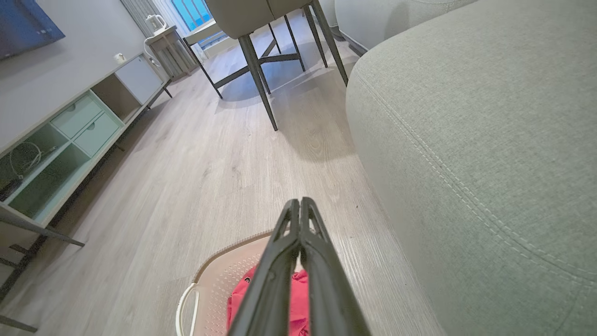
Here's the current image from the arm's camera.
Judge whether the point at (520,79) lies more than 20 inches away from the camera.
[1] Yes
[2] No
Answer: [2]
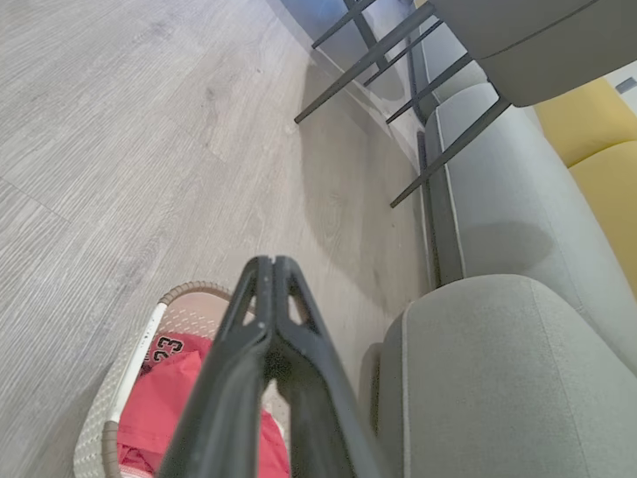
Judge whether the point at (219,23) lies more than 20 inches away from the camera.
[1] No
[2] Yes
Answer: [2]
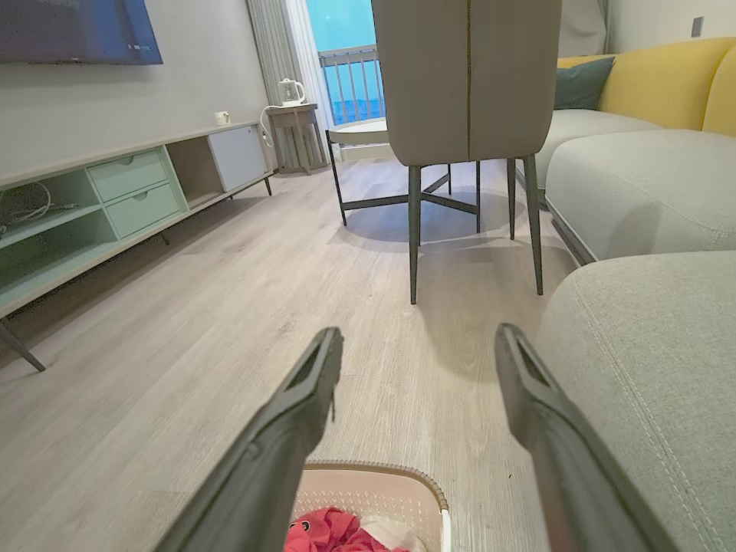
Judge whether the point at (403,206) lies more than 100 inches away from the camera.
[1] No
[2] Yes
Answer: [1]
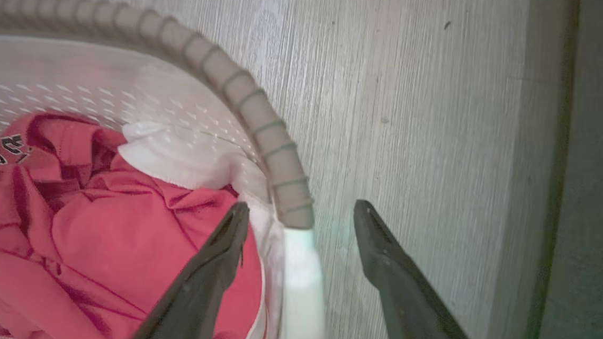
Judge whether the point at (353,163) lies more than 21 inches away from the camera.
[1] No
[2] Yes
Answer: [1]
